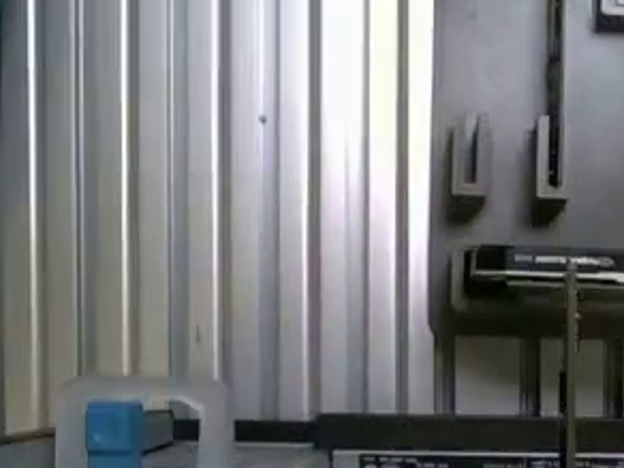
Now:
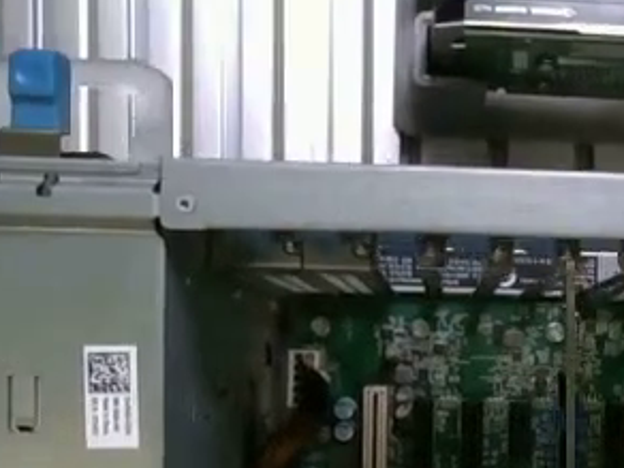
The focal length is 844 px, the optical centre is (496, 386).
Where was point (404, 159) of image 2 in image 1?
[439, 357]
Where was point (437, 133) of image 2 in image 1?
[470, 333]
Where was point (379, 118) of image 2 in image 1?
[413, 324]
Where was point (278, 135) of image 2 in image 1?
[316, 339]
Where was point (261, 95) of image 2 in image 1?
[299, 300]
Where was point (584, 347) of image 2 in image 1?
out of view
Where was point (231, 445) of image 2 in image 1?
out of view
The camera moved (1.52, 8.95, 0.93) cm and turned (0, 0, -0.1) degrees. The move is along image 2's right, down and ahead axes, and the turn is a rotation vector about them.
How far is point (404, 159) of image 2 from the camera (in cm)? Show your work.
Match in image 1: (439, 357)
Lens distortion: small
Without the rotation = (439, 357) rotated by (0, 0, 0.1) degrees = (439, 357)
Parallax in y = 357 - 159 = 198 px
Pixels from centre = 357 - 386 = -29 px
Depth = (focal length · move down - pixels from centre · move ahead) / parallax = (844 · 8.95 - (-29) · 0.93) / 198 = (7553.8 - (-26.97)) / 198 = 7580.77 / 198 = 38.3 cm
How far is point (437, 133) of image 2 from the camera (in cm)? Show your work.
Match in image 1: (470, 333)
Lens distortion: small
Without the rotation = (470, 333) rotated by (0, 0, 0.1) degrees = (470, 333)
Parallax in y = 333 - 133 = 200 px
Pixels from centre = 333 - 386 = -53 px
Depth = (focal length · move down - pixels from centre · move ahead) / parallax = (844 · 8.95 - (-53) · 0.93) / 200 = (7553.8 - (-49.29)) / 200 = 7603.09 / 200 = 38.0 cm
